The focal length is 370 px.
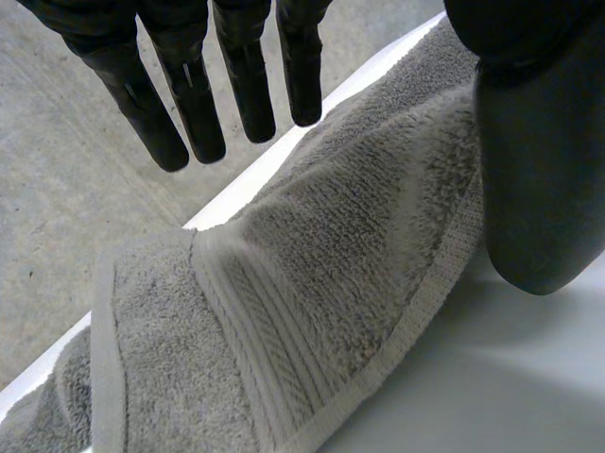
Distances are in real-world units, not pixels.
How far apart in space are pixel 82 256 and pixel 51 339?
0.436ft

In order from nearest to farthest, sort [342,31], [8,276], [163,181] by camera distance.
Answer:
[8,276], [163,181], [342,31]

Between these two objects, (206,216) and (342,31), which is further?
(342,31)

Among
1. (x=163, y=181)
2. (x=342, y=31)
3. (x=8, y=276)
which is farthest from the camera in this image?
(x=342, y=31)

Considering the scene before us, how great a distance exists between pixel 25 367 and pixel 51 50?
0.48m

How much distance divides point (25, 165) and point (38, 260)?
0.470 ft

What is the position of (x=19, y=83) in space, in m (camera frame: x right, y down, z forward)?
(-0.423, -0.218, 0.548)

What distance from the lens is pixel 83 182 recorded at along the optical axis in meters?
0.59

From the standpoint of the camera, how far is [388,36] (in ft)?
3.09

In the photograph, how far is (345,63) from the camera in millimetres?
869

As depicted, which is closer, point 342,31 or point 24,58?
point 24,58

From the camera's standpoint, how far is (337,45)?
2.807 ft

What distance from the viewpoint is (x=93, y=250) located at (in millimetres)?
596

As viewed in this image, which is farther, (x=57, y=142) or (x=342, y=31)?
(x=342, y=31)

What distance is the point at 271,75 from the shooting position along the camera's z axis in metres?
0.77

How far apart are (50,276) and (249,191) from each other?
0.33 m

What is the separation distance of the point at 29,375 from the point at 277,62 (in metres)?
0.69

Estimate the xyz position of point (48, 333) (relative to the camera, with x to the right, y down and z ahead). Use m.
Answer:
(-0.389, 0.160, 0.562)

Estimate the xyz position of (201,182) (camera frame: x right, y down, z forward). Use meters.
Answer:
(-0.189, -0.088, 0.689)

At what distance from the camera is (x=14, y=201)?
0.54 meters

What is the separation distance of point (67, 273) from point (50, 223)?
8.2 centimetres

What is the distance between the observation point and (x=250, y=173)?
0.68 meters

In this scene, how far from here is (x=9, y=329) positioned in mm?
538
